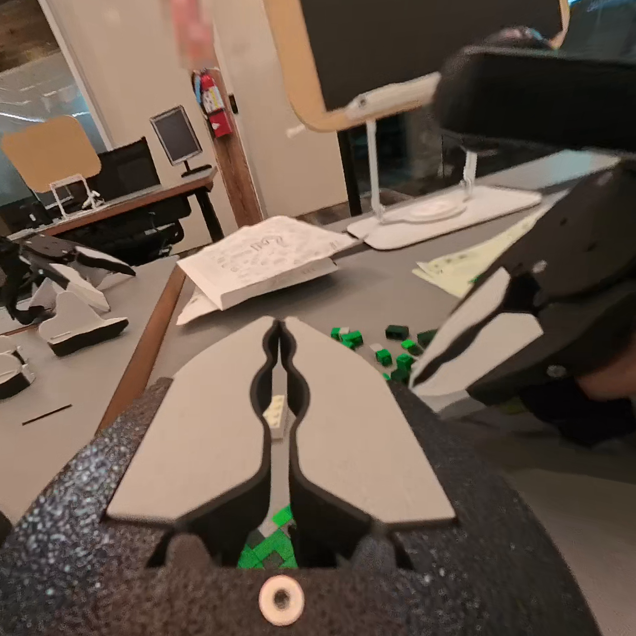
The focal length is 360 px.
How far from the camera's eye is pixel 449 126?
5.48 inches

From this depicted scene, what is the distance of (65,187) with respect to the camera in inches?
63.98

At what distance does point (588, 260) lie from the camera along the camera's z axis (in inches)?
6.06

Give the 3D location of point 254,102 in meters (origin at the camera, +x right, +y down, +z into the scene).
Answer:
(-0.607, -1.912, 3.419)

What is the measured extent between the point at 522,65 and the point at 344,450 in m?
0.128

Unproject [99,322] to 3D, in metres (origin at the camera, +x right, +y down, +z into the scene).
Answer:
(-0.236, 0.007, 0.367)

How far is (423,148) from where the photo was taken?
375.8 centimetres

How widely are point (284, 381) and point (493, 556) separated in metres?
0.234

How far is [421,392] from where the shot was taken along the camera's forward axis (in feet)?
0.674

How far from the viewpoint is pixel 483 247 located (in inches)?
16.80

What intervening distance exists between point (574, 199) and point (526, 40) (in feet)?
0.261

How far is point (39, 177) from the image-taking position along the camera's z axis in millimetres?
1533

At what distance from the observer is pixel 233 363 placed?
9.9 cm

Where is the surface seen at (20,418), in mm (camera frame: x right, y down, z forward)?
(-241, 82, 262)

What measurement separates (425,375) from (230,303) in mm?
222

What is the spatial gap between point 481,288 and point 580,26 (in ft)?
15.415

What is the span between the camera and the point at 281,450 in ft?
0.736

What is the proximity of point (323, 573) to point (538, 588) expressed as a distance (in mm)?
33
